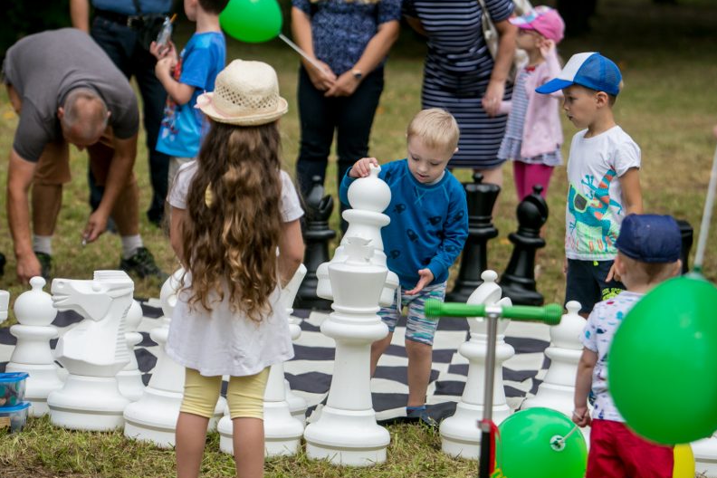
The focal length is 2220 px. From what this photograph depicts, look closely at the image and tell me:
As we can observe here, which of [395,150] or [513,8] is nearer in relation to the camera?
[513,8]

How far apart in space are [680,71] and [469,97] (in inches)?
721

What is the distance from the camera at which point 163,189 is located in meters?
12.0

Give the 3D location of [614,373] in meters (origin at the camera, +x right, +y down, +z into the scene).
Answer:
(0.53, 0.28, 4.61)

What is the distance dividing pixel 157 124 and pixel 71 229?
0.93 meters

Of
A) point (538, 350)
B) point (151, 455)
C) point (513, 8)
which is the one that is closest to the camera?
point (151, 455)

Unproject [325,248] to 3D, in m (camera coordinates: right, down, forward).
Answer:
(-0.16, 0.04, 10.43)

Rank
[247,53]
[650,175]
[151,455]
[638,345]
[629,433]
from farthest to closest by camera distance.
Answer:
[247,53]
[650,175]
[151,455]
[629,433]
[638,345]

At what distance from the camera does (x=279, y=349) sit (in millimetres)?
5874

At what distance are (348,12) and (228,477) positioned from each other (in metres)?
4.43

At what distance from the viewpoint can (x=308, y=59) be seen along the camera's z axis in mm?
10393

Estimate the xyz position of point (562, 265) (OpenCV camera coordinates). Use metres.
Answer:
(1.08, 0.14, 11.73)

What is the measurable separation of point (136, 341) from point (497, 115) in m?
3.98

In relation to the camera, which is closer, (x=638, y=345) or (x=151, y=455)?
(x=638, y=345)

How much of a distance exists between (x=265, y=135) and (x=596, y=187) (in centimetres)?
183

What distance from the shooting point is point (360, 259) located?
6.54 metres

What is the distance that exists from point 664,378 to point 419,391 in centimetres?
314

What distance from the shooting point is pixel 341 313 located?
6622 millimetres

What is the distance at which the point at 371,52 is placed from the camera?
1048 centimetres

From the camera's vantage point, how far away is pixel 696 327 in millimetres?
4372

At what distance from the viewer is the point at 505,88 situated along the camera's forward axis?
11.0m

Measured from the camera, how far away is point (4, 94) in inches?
834

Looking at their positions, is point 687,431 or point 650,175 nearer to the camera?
point 687,431
